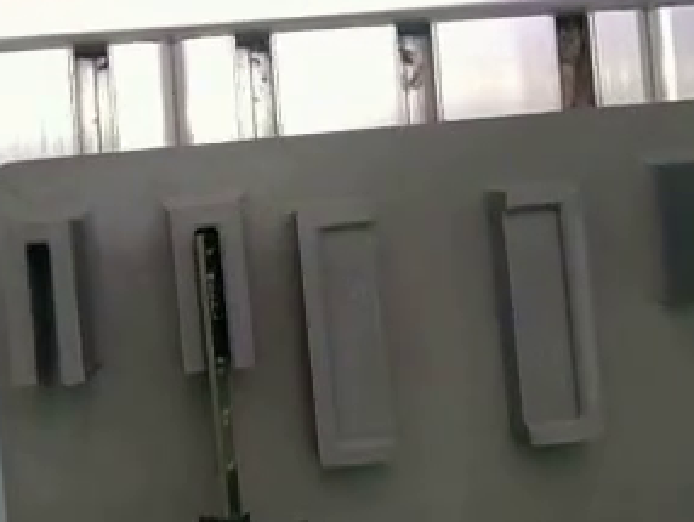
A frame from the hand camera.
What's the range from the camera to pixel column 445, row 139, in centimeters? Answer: 23.4
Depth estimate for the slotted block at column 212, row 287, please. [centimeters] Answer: 20.6
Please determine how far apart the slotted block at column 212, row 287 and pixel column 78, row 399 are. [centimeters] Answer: 4.6
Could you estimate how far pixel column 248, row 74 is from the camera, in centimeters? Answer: 23.7
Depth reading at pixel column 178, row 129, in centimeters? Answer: 23.2
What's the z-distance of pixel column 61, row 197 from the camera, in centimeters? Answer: 21.9
